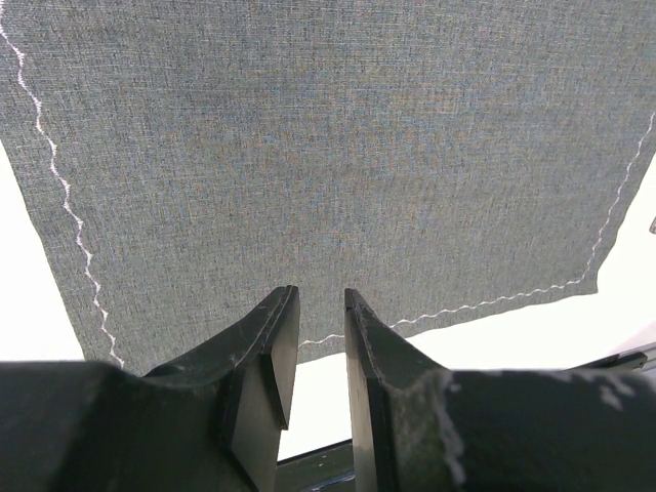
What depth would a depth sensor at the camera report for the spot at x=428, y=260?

13.7 in.

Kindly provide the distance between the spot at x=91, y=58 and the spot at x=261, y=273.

6.7 in.

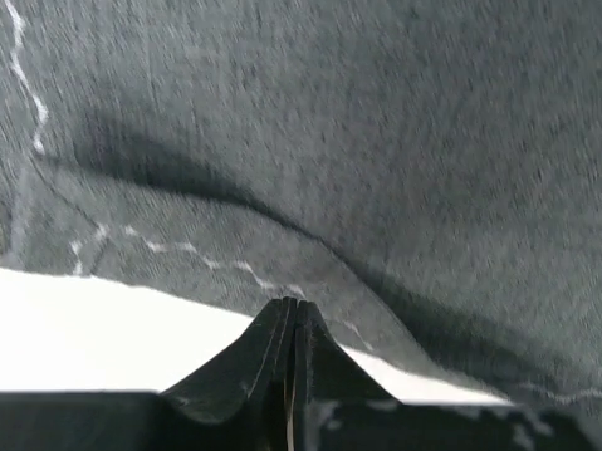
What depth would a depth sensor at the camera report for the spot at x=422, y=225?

5.3 in.

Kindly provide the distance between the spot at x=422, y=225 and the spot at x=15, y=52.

4.3 in.

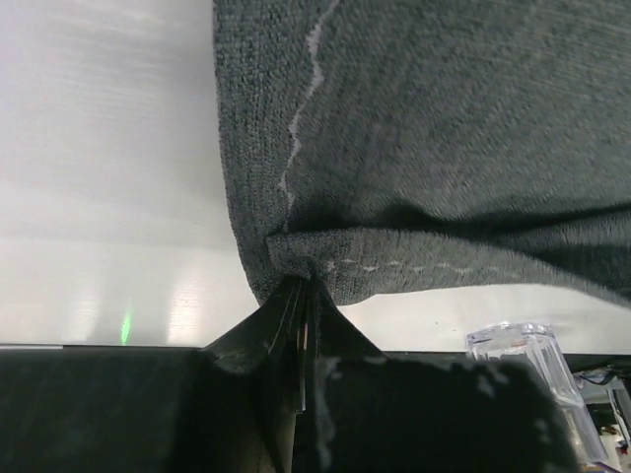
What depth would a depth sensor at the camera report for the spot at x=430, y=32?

3.3 in.

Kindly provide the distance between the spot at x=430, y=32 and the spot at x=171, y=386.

3.4 in.

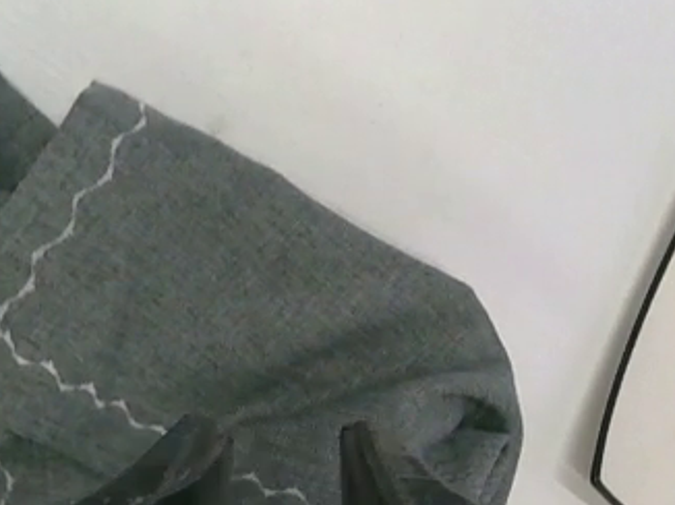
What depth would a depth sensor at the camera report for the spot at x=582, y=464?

16.0 in.

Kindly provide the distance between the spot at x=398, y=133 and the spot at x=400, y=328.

3.7 in.

